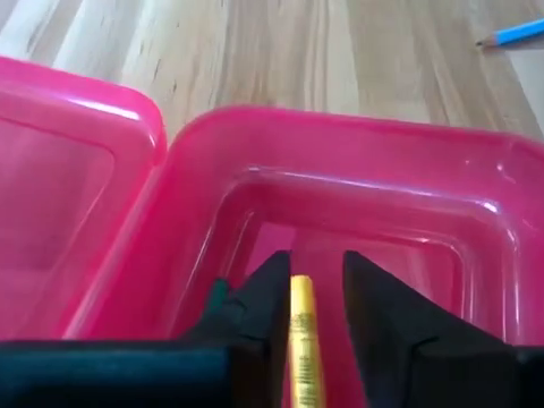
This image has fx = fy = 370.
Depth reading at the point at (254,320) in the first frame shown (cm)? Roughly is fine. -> 6 cm.
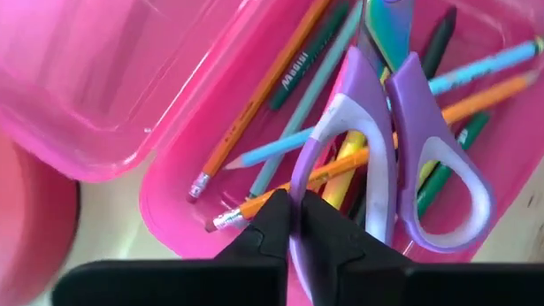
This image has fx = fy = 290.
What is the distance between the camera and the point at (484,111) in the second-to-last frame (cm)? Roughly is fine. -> 18 cm.
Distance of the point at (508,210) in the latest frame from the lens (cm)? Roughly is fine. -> 15 cm.
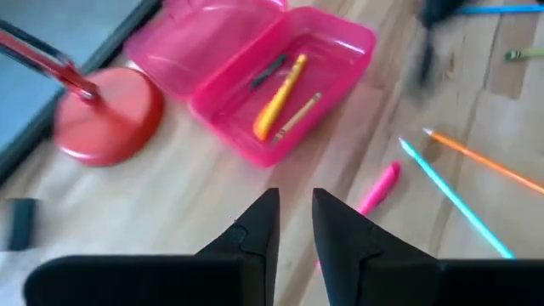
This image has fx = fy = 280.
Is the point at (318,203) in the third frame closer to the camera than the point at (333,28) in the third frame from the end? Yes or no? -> Yes.
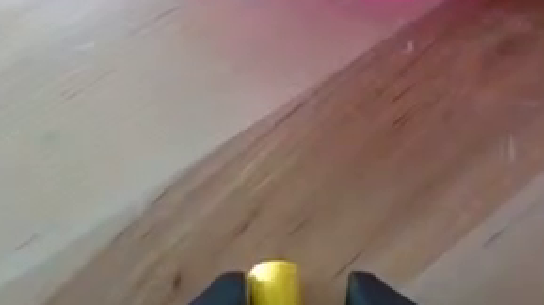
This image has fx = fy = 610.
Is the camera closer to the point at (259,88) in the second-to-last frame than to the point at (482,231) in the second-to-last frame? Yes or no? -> No.
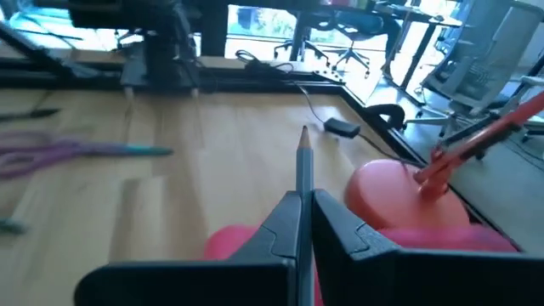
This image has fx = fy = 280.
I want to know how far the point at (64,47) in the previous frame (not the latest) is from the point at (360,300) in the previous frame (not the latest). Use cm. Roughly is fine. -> 6 cm.
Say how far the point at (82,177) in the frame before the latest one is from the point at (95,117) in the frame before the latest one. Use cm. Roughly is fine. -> 1 cm.
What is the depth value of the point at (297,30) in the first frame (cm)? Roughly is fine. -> 22 cm.
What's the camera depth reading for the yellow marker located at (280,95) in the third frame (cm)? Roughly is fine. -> 35 cm.
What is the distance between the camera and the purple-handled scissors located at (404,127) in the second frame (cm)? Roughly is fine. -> 9 cm.
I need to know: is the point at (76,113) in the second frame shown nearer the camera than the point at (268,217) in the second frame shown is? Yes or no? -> No.
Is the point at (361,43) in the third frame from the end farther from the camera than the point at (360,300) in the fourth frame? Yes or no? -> Yes.
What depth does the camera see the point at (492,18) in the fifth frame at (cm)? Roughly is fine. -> 181 cm.
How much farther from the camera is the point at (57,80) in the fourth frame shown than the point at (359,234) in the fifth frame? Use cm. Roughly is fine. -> 2 cm.
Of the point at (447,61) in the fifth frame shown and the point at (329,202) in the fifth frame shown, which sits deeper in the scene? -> The point at (447,61) in the fifth frame shown.
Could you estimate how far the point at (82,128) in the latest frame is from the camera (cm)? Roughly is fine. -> 37 cm.
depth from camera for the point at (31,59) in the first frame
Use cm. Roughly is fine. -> 22 cm.
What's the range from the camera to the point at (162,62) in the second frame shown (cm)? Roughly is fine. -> 17 cm.
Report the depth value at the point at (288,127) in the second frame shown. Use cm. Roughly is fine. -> 15 cm.
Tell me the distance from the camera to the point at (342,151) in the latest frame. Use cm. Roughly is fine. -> 44 cm.
